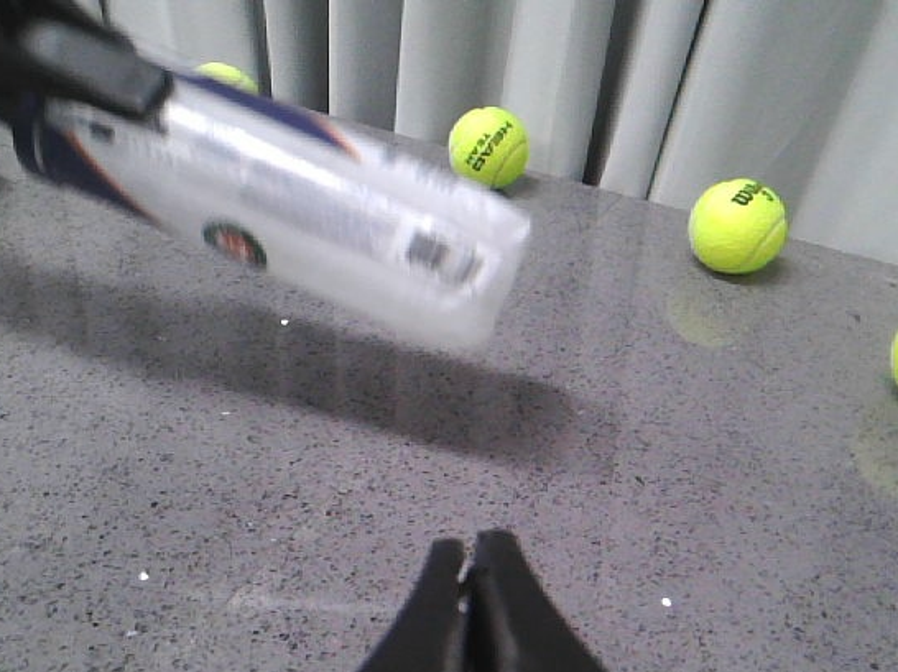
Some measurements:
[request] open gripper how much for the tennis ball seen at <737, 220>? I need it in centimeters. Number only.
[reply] 6.7
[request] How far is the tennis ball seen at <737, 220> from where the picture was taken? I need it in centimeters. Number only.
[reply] 56.4
